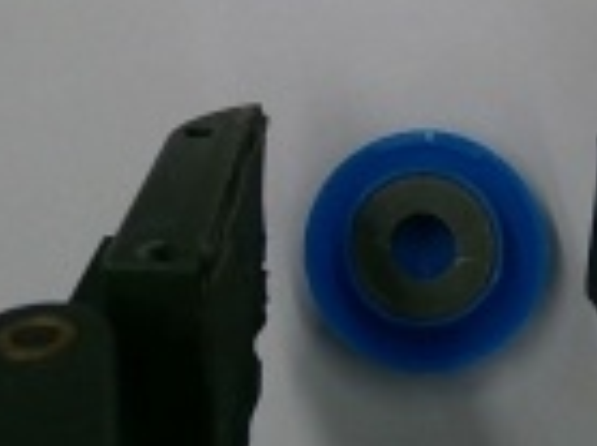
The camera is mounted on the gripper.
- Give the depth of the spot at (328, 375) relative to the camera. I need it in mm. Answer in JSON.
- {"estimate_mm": 121}
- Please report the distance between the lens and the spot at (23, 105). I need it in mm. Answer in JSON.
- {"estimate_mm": 132}
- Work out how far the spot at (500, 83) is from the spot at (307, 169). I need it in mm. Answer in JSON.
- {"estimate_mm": 28}
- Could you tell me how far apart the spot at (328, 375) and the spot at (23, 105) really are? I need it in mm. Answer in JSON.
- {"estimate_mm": 56}
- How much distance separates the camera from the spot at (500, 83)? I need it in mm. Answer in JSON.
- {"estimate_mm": 124}
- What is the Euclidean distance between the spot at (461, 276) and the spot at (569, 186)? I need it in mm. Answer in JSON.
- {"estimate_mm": 20}
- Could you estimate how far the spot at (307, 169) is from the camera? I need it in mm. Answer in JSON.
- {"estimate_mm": 125}
